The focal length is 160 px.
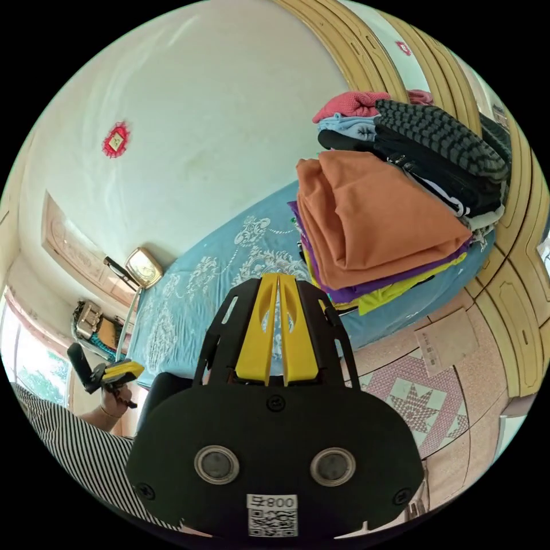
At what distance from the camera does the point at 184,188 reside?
1133 millimetres

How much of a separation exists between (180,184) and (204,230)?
51.6 cm

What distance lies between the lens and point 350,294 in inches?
12.98

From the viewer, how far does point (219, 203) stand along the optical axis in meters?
1.30

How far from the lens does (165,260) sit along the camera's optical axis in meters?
1.64

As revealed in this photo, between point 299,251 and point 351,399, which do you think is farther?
point 299,251

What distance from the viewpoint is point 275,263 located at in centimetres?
80.1

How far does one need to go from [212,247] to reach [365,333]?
1.28 m

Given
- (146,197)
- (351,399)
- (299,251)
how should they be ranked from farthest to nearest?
(146,197), (299,251), (351,399)

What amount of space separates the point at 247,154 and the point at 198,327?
1300mm

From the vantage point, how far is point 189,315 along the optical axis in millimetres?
945

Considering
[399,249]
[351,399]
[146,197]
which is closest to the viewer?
[351,399]

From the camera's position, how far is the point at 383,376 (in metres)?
0.91

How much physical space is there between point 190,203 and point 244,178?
1.792 feet

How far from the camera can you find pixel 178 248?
61.35 inches

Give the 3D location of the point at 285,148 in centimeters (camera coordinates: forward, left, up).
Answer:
(102.9, -6.3, 104.4)

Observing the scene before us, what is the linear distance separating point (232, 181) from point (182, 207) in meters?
0.54

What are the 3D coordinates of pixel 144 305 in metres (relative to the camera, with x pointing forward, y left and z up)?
(1.529, 1.607, -0.303)

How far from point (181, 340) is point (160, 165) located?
1385 millimetres

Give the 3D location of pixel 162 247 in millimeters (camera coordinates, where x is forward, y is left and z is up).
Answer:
(1511, 1296, 360)

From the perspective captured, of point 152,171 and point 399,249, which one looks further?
point 152,171

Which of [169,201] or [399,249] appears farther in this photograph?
[169,201]

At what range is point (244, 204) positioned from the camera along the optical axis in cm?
135.3
